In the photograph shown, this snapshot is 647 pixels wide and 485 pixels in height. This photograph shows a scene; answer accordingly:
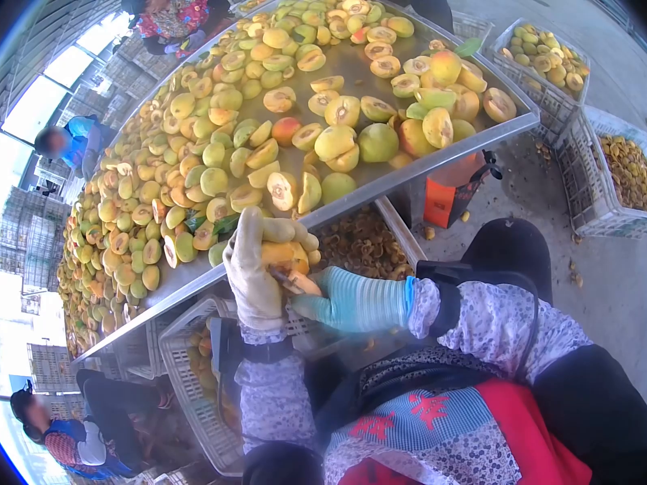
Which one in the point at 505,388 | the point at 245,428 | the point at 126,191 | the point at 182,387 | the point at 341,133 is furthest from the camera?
the point at 182,387

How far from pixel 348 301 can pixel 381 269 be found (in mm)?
458

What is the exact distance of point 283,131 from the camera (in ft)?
1.409

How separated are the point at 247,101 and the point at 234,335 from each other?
55.3 cm

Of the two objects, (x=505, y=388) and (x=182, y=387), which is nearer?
(x=505, y=388)

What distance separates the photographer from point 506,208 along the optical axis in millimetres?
642

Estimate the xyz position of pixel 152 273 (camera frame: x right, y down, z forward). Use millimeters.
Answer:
(-420, 72, 504)

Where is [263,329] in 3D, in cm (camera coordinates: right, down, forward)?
(-6.8, 9.7, 26.4)

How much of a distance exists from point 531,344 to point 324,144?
0.380 m

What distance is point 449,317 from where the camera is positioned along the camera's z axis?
0.210 m

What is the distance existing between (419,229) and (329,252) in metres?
0.289

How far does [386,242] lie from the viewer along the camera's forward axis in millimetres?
702

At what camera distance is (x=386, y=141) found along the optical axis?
0.343m

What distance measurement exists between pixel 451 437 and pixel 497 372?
164mm

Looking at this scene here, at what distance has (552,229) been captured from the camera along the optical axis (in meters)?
0.556

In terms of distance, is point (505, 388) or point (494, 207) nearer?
point (505, 388)

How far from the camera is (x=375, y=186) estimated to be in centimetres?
32.2

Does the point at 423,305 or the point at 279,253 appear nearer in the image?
the point at 423,305

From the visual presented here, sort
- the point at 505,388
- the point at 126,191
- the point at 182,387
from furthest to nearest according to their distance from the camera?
the point at 182,387 → the point at 126,191 → the point at 505,388

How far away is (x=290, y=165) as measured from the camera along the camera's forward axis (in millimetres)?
467

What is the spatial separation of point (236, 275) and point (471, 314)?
0.241m

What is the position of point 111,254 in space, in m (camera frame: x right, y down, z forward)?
(-0.580, 0.027, 0.497)

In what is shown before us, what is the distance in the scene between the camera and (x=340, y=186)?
0.360 meters
